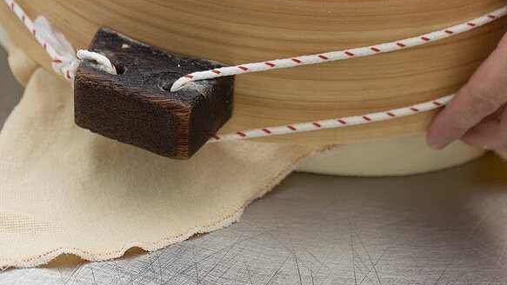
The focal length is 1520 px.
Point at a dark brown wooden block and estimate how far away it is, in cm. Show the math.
Pixel: (150, 97)
Opposite edges: (76, 75), (227, 121)
Size in pixels = sqrt((227 - 76)**2 + (121 - 75)**2) = 158 px
Actual size ~ 9.5 cm
Distance = focal length * actual size / size in pixels = 1520 * 9.5 / 158 = 91.4 cm
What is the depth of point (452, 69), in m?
0.98
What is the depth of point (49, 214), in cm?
95.1
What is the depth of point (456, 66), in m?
0.98
